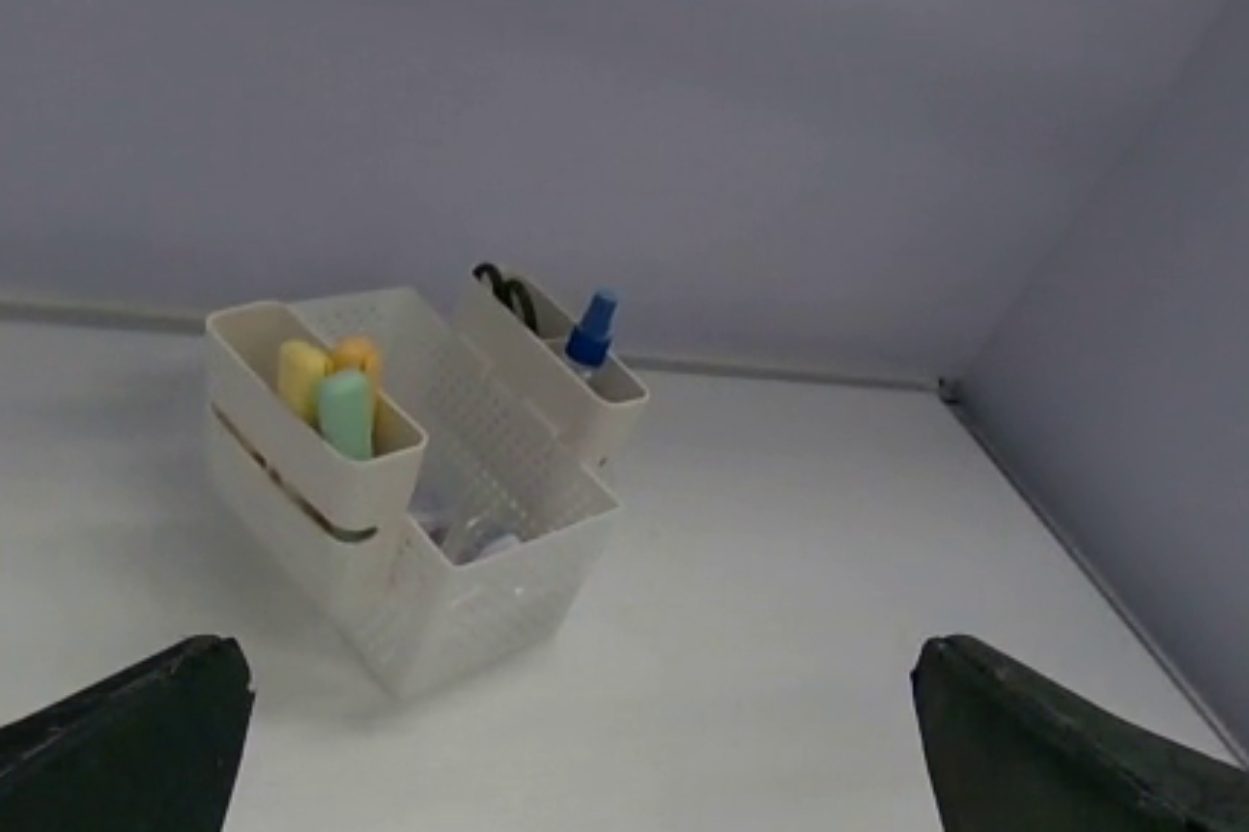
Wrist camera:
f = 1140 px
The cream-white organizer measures 0.189 metres across.
